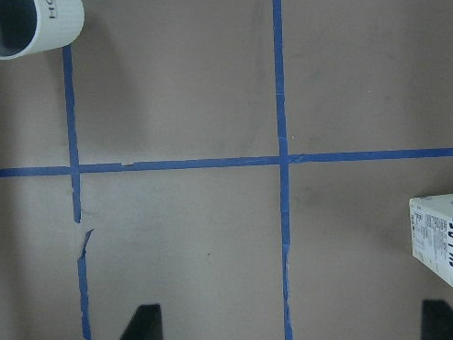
[INFO] measured fingertip distance to the cup at (19, 3): 42.8 centimeters
